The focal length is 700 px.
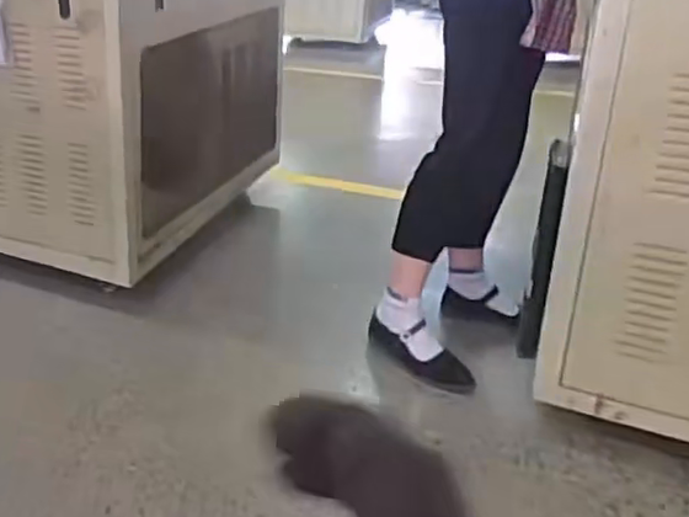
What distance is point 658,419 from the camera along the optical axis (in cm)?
130.8

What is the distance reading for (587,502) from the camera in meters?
1.309

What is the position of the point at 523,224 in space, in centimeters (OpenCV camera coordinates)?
(36.4, -8.6, 164.1)

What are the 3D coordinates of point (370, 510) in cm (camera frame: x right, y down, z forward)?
(0.7, 12.4, 38.8)

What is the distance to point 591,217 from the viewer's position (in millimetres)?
1212

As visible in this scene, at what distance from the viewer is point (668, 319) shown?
124.4cm

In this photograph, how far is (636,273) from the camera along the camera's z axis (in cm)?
123.6

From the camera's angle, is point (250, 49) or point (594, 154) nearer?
point (594, 154)

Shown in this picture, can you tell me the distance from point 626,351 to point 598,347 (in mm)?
39

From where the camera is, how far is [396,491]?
0.389 m

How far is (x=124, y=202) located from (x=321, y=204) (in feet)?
4.987

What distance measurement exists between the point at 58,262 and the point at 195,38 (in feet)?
2.180

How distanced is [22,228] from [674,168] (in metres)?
1.361

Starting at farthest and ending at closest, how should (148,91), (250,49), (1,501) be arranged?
(250,49), (148,91), (1,501)

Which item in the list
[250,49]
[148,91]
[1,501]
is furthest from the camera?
[250,49]

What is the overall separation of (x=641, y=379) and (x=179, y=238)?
1.018 meters

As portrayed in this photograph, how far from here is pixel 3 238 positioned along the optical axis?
167.5 centimetres

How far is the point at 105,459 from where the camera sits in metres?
1.245

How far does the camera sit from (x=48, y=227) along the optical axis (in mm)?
1624

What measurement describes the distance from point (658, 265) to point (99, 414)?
3.275 feet

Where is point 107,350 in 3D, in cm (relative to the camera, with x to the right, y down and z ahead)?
(-54.6, 20.9, 156.2)

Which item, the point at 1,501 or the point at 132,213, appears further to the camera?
the point at 132,213

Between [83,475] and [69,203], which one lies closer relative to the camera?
[83,475]
